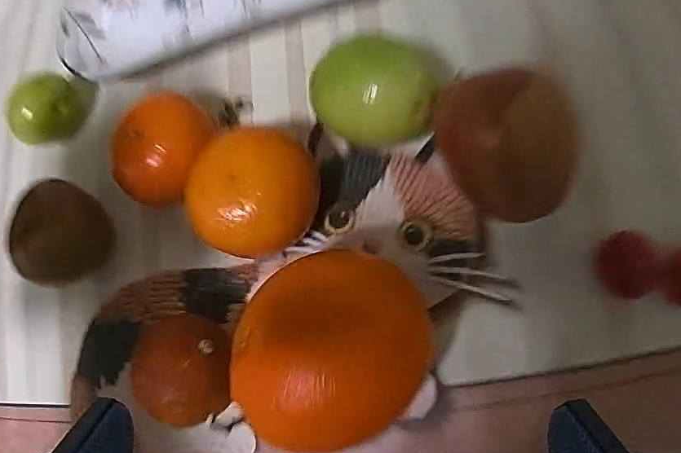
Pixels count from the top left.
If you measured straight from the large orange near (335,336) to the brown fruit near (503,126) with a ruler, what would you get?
About 9.5 cm apart.
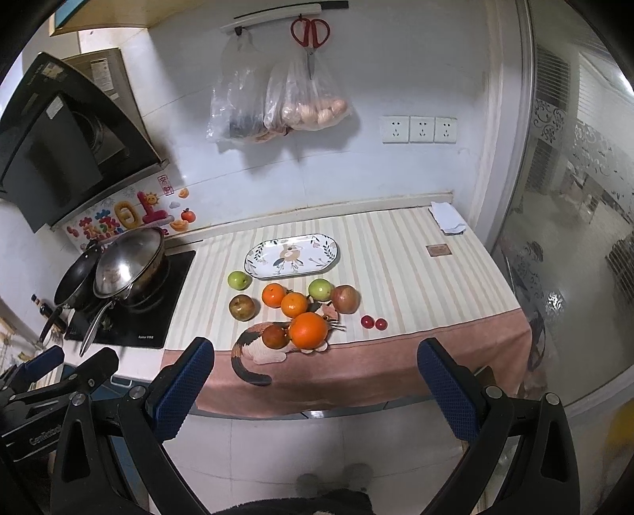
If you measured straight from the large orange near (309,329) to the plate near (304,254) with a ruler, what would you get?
About 28.9 cm apart.
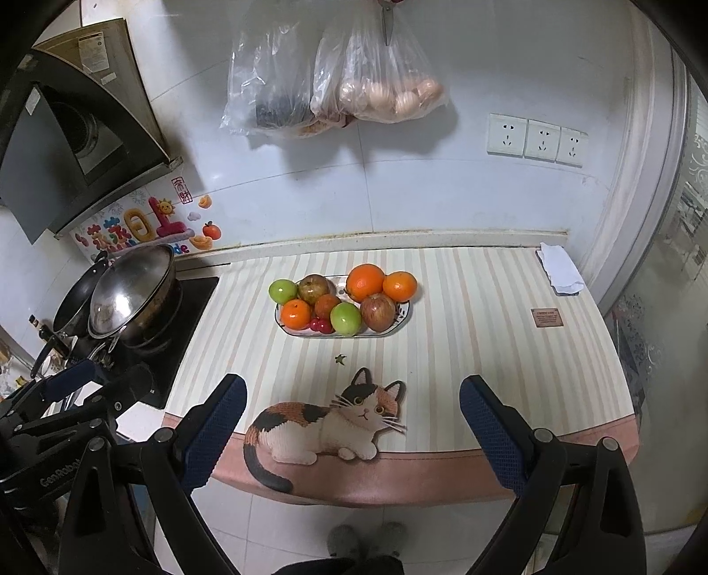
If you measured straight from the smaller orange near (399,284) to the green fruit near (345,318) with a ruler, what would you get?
About 11.8 cm apart.
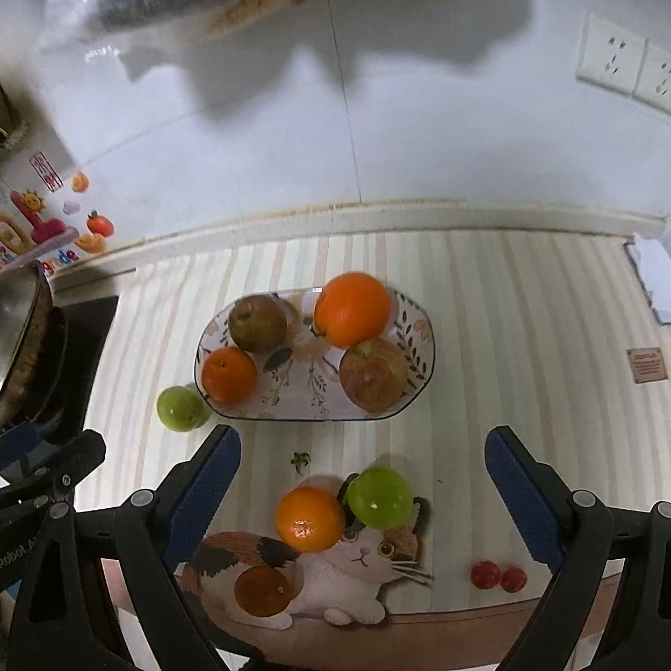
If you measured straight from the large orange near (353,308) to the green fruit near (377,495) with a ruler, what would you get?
About 17.3 cm apart.
